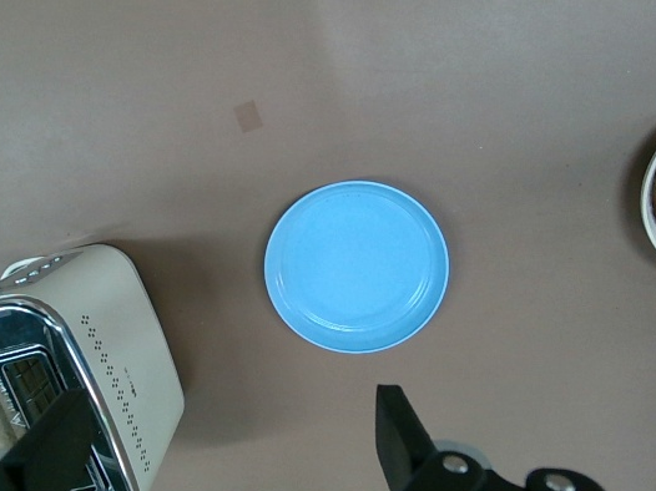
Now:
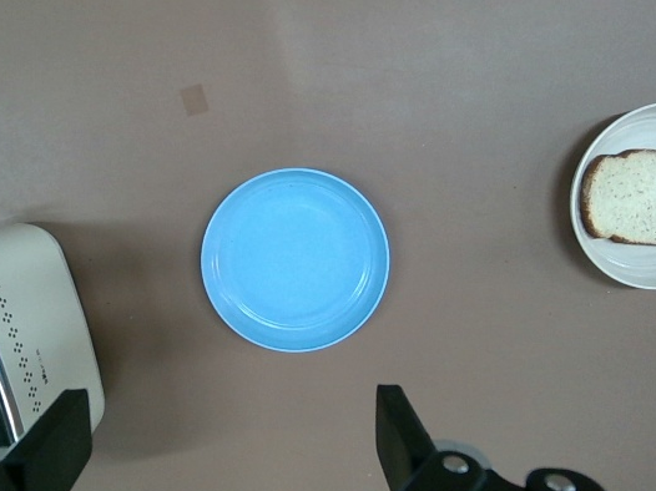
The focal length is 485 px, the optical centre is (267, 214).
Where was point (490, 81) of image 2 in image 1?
[553, 76]
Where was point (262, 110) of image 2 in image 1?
[315, 123]
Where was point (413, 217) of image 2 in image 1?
[472, 219]
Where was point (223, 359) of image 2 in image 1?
[290, 358]
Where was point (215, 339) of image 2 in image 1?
[281, 341]
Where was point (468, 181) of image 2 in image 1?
[529, 180]
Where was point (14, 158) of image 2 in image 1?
[84, 184]
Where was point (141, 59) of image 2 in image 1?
[194, 81]
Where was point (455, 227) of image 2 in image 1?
[516, 227]
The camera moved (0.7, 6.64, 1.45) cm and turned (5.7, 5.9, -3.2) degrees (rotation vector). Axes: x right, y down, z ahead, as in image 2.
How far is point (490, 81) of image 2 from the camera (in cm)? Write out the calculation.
Match in image 1: (553, 76)
Lens distortion: small
Corrected for the turn = (553, 76) rotated by (-5.7, -5.9, 3.2) degrees = (490, 146)
Shift in y = 146 - 81 = 65 px
Pixels from centre = 146 - 214 = -68 px
Depth = (focal length * move down - pixels from centre * move ahead) / shift = (485 * 6.64 - (-68) * 1.45) / 65 = (3220.4 - (-98.6)) / 65 = 3319 / 65 = 51.1 cm
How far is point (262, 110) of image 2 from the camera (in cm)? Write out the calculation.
Match in image 1: (315, 123)
Lens distortion: small
Corrected for the turn = (315, 123) rotated by (-5.7, -5.9, 3.2) degrees = (268, 174)
Shift in y = 174 - 110 = 64 px
Pixels from centre = 174 - 214 = -40 px
Depth = (focal length * move down - pixels from centre * move ahead) / shift = (485 * 6.64 - (-40) * 1.45) / 64 = (3220.4 - (-58)) / 64 = 3278.4 / 64 = 51.2 cm
